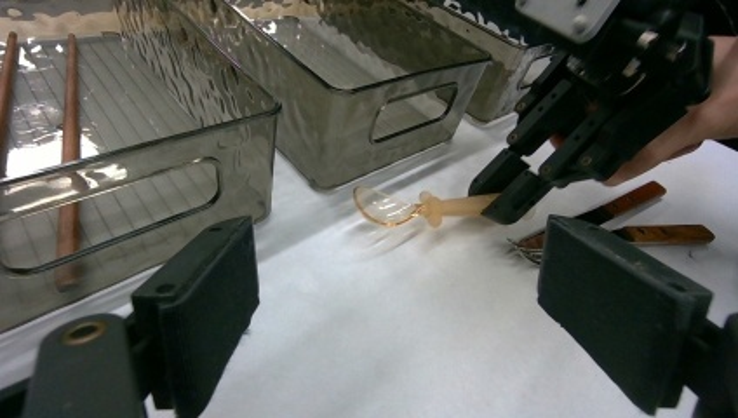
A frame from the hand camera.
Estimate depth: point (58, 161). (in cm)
That's 22.2 cm.

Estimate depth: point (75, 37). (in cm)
That's 31.2 cm.

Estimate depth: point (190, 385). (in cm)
That's 6.7 cm.

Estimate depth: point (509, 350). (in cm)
That's 20.2 cm.

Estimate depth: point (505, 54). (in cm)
That's 31.7 cm.

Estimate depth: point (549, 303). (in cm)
That's 9.5 cm.

